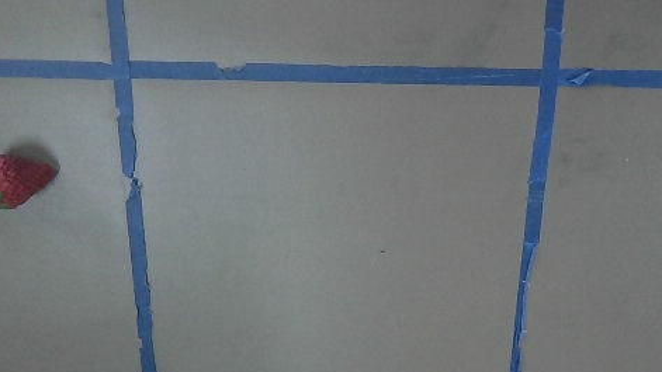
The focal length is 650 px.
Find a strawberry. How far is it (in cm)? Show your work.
Position in the image: (7, 181)
Endpoints: (7, 208), (21, 158)
Span in the image = sqrt((21 - 7)**2 + (208 - 158)**2) = 52 px
True span ~ 2.9 cm
Distance from the camera = focal length * true span / span in the image = 650 * 2.9 / 52 = 36.2 cm
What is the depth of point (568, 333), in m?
0.426
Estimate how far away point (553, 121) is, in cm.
38.2
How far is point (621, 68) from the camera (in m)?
0.373
